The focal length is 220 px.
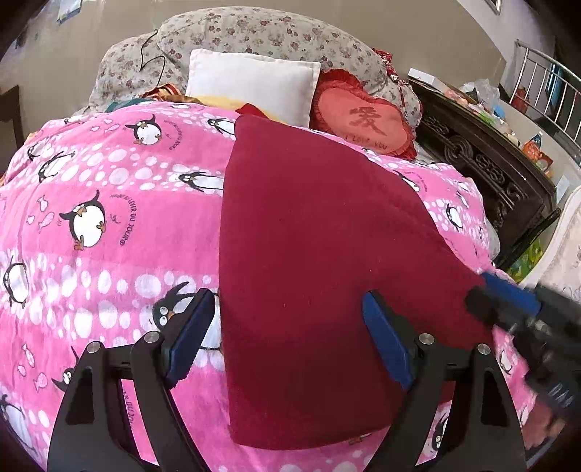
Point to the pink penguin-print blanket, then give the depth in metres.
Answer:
(108, 225), 0.124 metres

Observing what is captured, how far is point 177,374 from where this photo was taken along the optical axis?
0.201ft

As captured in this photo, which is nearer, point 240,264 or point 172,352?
point 172,352

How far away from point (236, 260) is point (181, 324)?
54 millimetres

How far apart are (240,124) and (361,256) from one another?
0.545 ft

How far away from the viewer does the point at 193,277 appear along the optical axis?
134mm

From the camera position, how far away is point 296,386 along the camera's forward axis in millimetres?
97

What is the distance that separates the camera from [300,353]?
0.343 feet

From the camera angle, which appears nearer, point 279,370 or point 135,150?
point 279,370

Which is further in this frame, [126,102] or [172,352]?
[126,102]

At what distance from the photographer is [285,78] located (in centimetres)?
53.2

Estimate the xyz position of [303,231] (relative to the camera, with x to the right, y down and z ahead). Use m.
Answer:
(0.010, -0.003, 0.138)

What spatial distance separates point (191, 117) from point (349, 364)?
1.087 feet

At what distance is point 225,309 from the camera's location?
0.115m

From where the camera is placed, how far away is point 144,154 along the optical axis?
0.188 metres

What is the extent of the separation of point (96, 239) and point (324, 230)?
16.1 cm

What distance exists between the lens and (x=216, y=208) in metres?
0.169

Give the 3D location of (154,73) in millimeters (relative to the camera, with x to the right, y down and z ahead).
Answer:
(-423, -521, 471)
